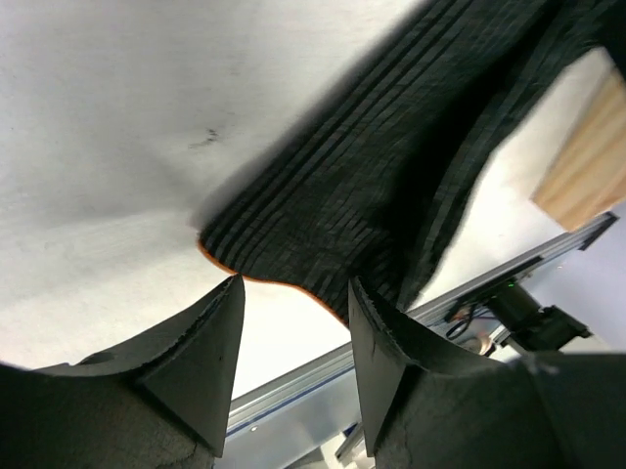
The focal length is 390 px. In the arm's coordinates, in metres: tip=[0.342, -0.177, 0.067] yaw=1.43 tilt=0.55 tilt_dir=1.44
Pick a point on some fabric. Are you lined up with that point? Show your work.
Fabric: at (364, 197)
Going straight down, the gripper lands at: (250, 212)
Gap right in the image: about 0.060 m
Gap up in the image: about -0.015 m, ignoring height (the point only appears above the landing spot because of the viewpoint)
Image right, in the arm's axes = (cos(yaw), sin(yaw)) = (cos(1.43), sin(1.43)) = (0.140, 0.990)
Image up, in the arm's axes = (-sin(yaw), cos(yaw)) = (-0.990, 0.140)
Move = gap right * image right + gap up * image up = 0.060 * (0.140, 0.990) + (-0.015) * (-0.990, 0.140) = (0.023, 0.057) m
New position = tip + move = (0.342, -0.177) + (0.023, 0.057) = (0.365, -0.120) m
Length of the move = sqrt(0.023^2 + 0.057^2) = 0.061 m
Lined up (within 0.02 m)? 0.061 >= 0.02, so no
